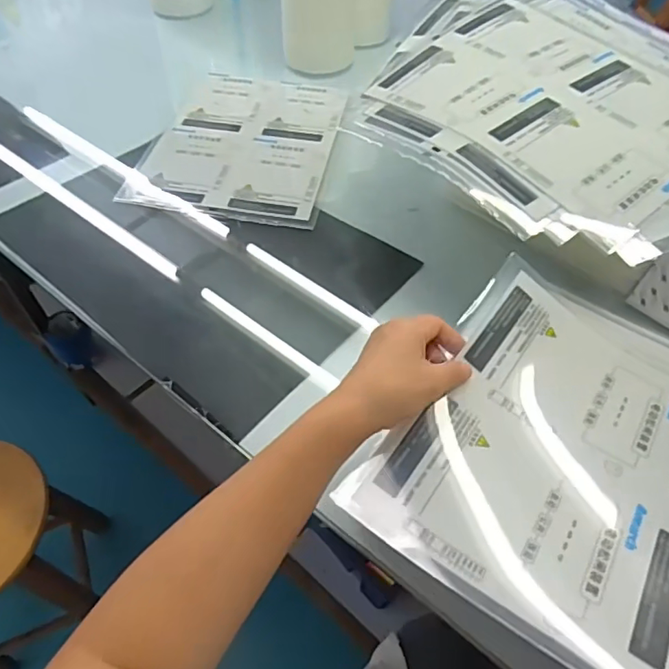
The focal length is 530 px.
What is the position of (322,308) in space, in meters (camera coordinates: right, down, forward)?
(-0.033, -0.074, 1.477)

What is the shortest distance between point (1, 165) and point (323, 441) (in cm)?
227.3

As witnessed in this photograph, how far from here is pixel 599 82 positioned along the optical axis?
62.6 centimetres

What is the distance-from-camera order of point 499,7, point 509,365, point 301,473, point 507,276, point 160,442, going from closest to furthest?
point 301,473 → point 509,365 → point 507,276 → point 499,7 → point 160,442

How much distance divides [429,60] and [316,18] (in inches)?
16.52

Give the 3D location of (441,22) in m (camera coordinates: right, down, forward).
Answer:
(0.149, -0.434, 0.738)

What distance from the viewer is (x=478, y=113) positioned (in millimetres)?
592

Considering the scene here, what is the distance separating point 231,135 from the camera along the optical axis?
0.867 metres

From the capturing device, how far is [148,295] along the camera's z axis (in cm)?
142.4

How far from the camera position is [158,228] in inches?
71.90

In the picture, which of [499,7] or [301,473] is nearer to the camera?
[301,473]

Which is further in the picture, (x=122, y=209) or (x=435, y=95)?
(x=122, y=209)

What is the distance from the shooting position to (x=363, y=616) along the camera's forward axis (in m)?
0.939

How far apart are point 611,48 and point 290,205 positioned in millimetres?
459

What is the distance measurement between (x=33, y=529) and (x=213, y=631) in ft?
2.198

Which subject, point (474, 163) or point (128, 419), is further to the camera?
point (128, 419)

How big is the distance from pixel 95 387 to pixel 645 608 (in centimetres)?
124.3

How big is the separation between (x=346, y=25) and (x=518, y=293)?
29.77 inches

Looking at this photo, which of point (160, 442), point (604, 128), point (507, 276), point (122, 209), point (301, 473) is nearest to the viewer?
point (301, 473)

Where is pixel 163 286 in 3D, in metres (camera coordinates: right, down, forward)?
(-0.477, -0.133, 1.476)

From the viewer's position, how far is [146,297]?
1421 millimetres

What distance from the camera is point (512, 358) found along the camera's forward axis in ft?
1.494

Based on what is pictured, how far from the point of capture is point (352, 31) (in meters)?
1.009
